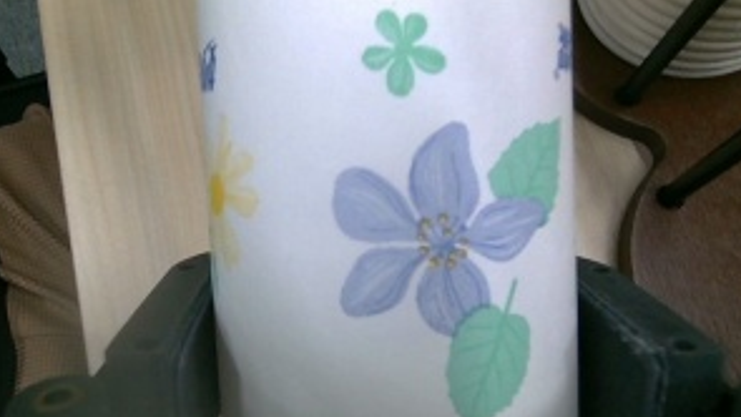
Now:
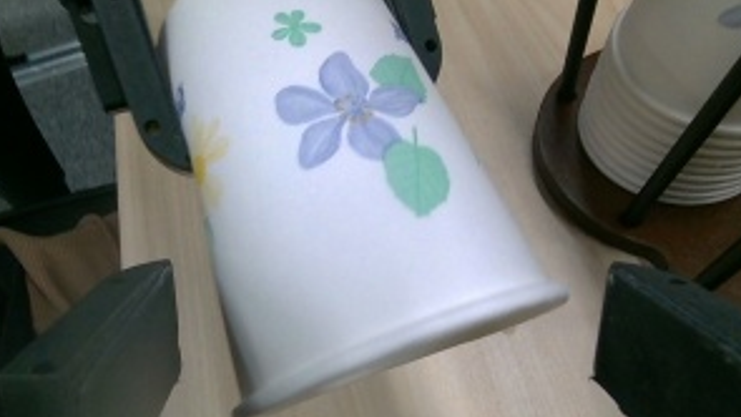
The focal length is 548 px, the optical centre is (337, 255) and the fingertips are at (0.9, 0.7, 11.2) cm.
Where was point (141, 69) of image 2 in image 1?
out of view
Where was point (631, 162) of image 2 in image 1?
[634, 26]
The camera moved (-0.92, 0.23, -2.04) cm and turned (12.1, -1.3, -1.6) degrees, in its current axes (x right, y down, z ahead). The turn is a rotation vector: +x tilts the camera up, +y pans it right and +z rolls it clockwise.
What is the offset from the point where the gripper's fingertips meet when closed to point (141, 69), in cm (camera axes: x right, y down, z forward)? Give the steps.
Same point in image 1: out of view, so can't triangulate
Depth by eye ~ 9.5 cm
Right of the camera = (x - centre x) * depth / focal length = (141 - 337) * 9.5 / 548 = -3.4 cm
Down from the camera = (y - centre y) * depth / focal length = (69 - 255) * 9.5 / 548 = -3.2 cm
From the fingertips = (right, down, depth) - fingertips = (-3.4, -3.2, 9.5) - (0.9, 0.7, 11.2) = (-4.3, -3.9, -1.7) cm
Would closing now pinch that exact spot? no
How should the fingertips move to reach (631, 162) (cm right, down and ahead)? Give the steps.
Same point in image 1: (634, 26)
Lens distortion: small
With the camera's turn undone = (634, 26) rotated by (-12.1, 1.3, 1.6) degrees = (636, 159)
Disparity in x = 636 - 631 = 5 px, too small to triangulate
Depth by eye ~ 20.2 cm
Right of the camera = (x - centre x) * depth / focal length = (631 - 337) * 20.2 / 548 = 10.8 cm
Down from the camera = (y - centre y) * depth / focal length = (162 - 255) * 20.2 / 548 = -3.4 cm
From the fingertips = (right, down, depth) - fingertips = (10.8, -3.4, 20.2) - (0.9, 0.7, 11.2) = (9.9, -4.1, 9.0) cm
Would closing now pinch that exact spot? no
